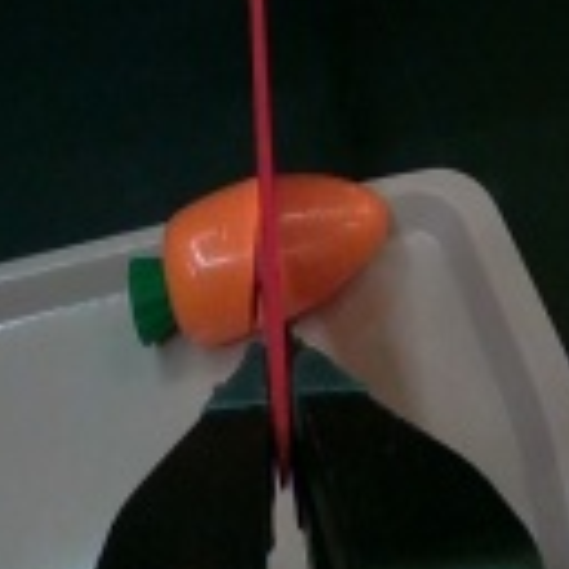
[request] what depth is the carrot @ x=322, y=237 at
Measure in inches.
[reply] 8.8
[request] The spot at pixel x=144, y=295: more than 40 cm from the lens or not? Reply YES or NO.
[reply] NO
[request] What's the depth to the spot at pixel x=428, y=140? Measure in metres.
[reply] 0.273
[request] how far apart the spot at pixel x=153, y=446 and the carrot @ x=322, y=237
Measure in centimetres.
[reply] 7.2
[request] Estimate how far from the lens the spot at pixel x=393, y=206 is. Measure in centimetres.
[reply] 24.4
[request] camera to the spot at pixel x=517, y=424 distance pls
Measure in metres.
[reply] 0.207
